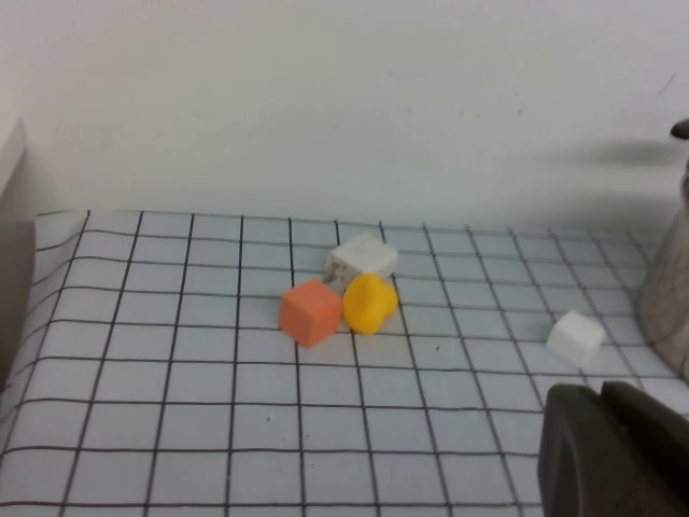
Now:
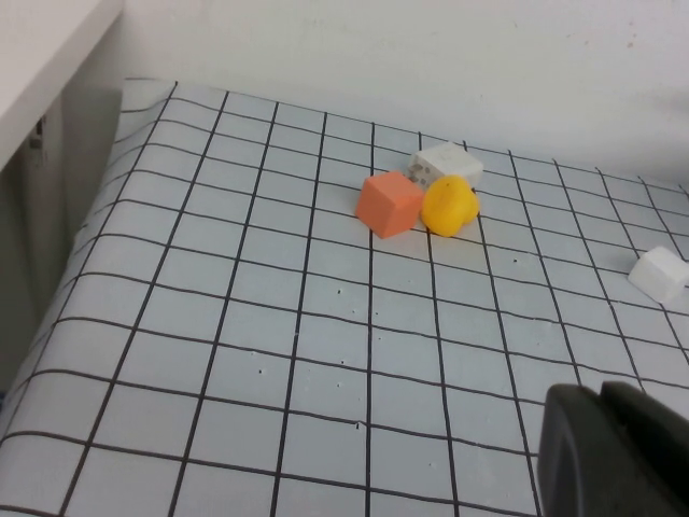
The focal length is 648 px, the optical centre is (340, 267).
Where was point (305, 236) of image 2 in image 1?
[230, 362]
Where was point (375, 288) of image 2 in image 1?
[304, 406]
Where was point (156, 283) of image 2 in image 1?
[82, 448]
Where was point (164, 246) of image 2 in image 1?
[87, 403]
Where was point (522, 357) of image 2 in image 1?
[452, 455]
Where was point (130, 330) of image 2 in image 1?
[59, 506]
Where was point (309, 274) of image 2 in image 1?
[237, 404]
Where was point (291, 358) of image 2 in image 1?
[224, 505]
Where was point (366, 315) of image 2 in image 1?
[297, 439]
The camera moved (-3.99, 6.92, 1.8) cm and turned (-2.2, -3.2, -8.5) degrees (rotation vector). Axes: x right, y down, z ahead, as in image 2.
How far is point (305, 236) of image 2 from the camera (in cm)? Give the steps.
In image 1: (230, 362)
Lens distortion: small
With the camera's turn undone = (230, 362) rotated by (2.2, 3.2, 8.5) degrees = (256, 322)
Parallax in y = 322 - 236 = 86 px
Pixels from centre = 322 - 267 = 55 px
Depth = (focal length * move down - pixels from centre * move ahead) / parallax = (648 * 6.92 - 55 * 1.8) / 86 = (4484.16 - 99) / 86 = 4385.16 / 86 = 51.0 cm
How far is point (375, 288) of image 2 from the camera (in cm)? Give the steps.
In image 1: (304, 406)
Lens distortion: small
With the camera's turn undone = (304, 406) rotated by (2.2, 3.2, 8.5) degrees = (322, 376)
Parallax in y = 376 - 288 = 88 px
Pixels from centre = 376 - 267 = 109 px
Depth = (focal length * move down - pixels from centre * move ahead) / parallax = (648 * 6.92 - 109 * 1.8) / 88 = (4484.16 - 196.2) / 88 = 4287.96 / 88 = 48.7 cm
